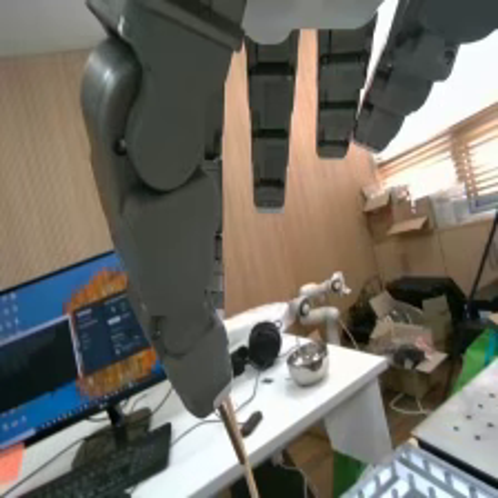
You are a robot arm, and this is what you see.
* **est. distance the shiny metal bowl at (x=307, y=363) to the monitor at (x=74, y=345) (inches):** 25.4
* **the shiny metal bowl aperture needed (inches):** 3.9
